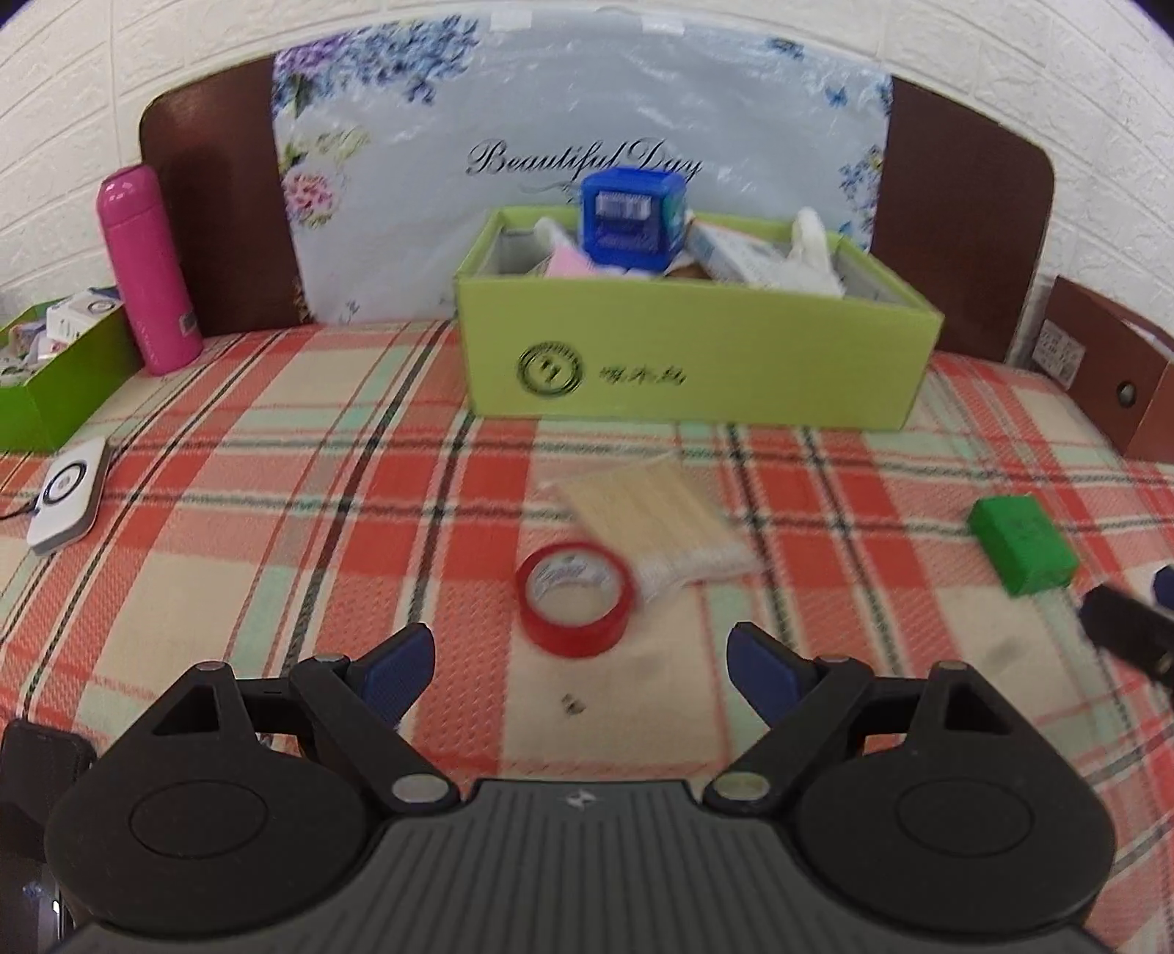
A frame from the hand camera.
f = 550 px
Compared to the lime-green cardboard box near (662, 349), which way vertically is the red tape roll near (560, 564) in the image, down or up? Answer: Down
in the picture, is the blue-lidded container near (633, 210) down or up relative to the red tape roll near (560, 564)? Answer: Up
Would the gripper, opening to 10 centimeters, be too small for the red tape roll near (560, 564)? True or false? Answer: False
